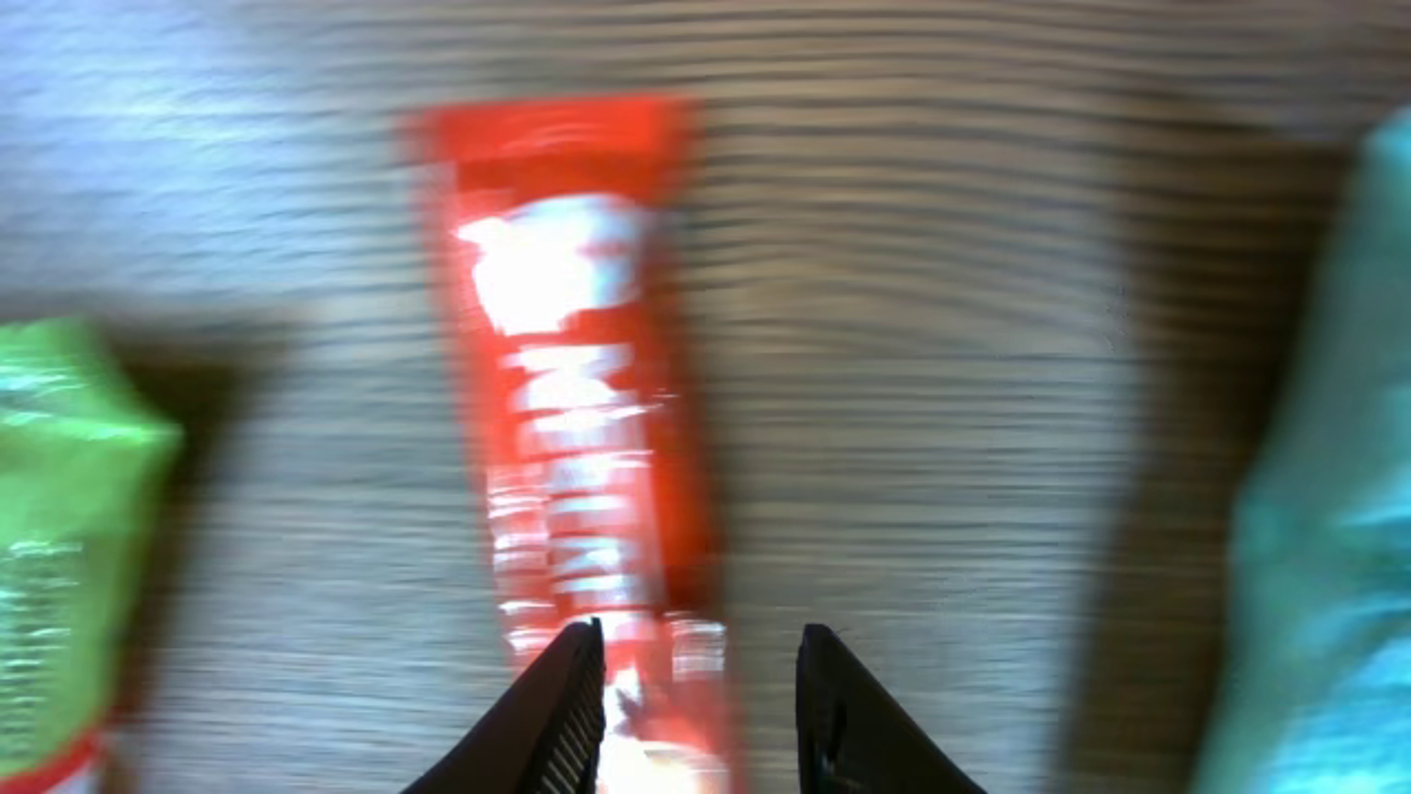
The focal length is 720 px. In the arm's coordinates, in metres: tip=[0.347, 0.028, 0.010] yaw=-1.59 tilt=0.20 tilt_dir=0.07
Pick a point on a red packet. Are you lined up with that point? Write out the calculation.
Red packet: pixel (561, 166)
Where the gripper would land: (700, 591)
Error right in the image ≈ -0.020 m
Error up in the image ≈ 0.064 m
Image right, in the arm's axes = (cos(yaw), sin(yaw)) = (cos(-1.59), sin(-1.59)) = (-0.019, -1.000)
Image up, in the arm's axes = (-sin(yaw), cos(yaw)) = (1.000, -0.019)
Move = error right · image right + error up · image up = -0.020 · (-0.019, -1.000) + 0.064 · (1.000, -0.019) = (0.064, 0.019) m
New position = tip + move = (0.347, 0.028) + (0.064, 0.019) = (0.411, 0.047) m
Length of the move = √(0.064² + 0.019²) = 0.067 m
Lined up (within 0.02 m)? 0.067 ≥ 0.02, so no
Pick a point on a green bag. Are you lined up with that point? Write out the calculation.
Green bag: pixel (84, 442)
Where the gripper would land: (700, 591)
Error right in the image ≈ -0.087 m
Error up in the image ≈ 0.025 m
Image right, in the arm's axes = (cos(yaw), sin(yaw)) = (cos(-1.59), sin(-1.59)) = (-0.019, -1.000)
Image up, in the arm's axes = (-sin(yaw), cos(yaw)) = (1.000, -0.019)
Move = error right · image right + error up · image up = -0.087 · (-0.019, -1.000) + 0.025 · (1.000, -0.019) = (0.027, 0.087) m
New position = tip + move = (0.347, 0.028) + (0.027, 0.087) = (0.374, 0.115) m
Length of the move = √(0.027² + 0.087²) = 0.091 m
Lined up (within 0.02 m)? 0.091 ≥ 0.02, so no
